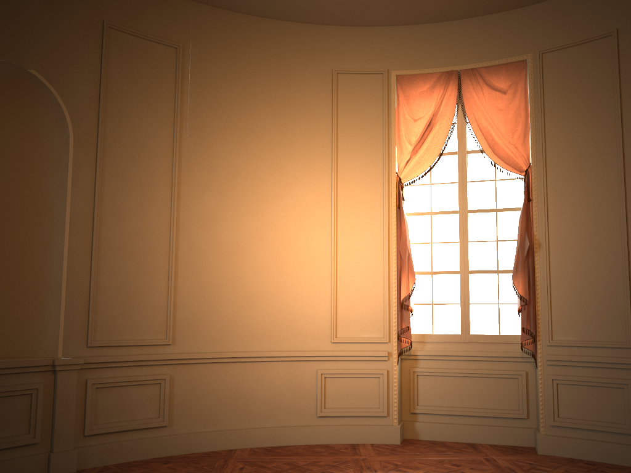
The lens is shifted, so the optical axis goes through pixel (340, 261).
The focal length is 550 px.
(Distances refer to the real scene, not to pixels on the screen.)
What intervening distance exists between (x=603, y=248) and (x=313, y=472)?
312 centimetres

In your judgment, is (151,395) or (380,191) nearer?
(151,395)

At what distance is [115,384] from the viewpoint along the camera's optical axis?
459 centimetres

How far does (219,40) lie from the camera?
17.6 ft

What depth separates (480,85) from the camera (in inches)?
215

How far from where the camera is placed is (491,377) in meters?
5.37

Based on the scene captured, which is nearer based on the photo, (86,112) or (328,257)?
(86,112)

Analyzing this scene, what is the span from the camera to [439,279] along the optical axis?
560 centimetres

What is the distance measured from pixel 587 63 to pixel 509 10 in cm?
99

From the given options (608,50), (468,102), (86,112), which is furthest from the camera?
(468,102)

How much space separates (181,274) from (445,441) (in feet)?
9.89

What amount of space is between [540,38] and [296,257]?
125 inches

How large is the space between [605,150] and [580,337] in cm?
167

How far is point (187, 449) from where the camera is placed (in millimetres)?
4866

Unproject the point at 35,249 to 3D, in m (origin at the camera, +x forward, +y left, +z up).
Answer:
(4.50, 2.51, 0.10)

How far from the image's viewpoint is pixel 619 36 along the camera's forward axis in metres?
4.85

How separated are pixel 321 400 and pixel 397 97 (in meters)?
3.17

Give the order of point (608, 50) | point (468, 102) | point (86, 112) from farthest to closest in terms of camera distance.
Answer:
point (468, 102) → point (608, 50) → point (86, 112)

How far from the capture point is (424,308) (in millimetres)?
5609

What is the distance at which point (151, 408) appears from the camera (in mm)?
4770

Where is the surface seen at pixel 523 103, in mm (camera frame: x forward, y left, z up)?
(5314, -1777, 1543)

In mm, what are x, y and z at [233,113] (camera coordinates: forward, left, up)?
(5374, 1051, 1463)

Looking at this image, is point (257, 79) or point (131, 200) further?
point (257, 79)
